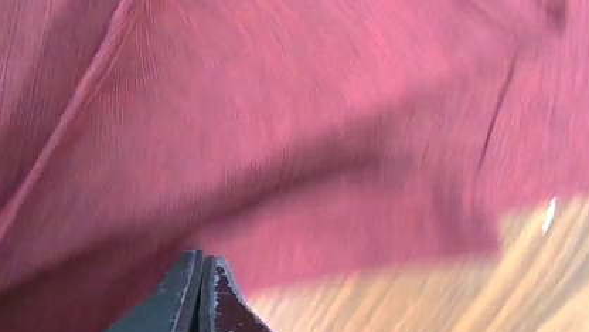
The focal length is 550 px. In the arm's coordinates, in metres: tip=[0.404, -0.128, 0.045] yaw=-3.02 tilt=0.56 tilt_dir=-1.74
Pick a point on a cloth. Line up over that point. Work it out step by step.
Cloth: pixel (296, 53)
Where the gripper would land: (192, 228)
Error right in the picture ≈ 0.031 m
Error up in the picture ≈ 0.053 m
Picture right, in the arm's axes = (cos(yaw), sin(yaw)) = (cos(-3.02), sin(-3.02)) = (-0.993, -0.121)
Picture up, in the arm's axes = (-sin(yaw), cos(yaw)) = (0.121, -0.993)
Move = error right · picture right + error up · picture up = 0.031 · (-0.993, -0.121) + 0.053 · (0.121, -0.993) = (-0.024, -0.056) m
Goal = tip + move = (0.404, -0.128) + (-0.024, -0.056) = (0.380, -0.184) m
Distance to move = √((-0.024)² + (-0.056)²) = 0.061 m
Lined up to begin with (within 0.02 m)? 0.061 ≥ 0.02, so no
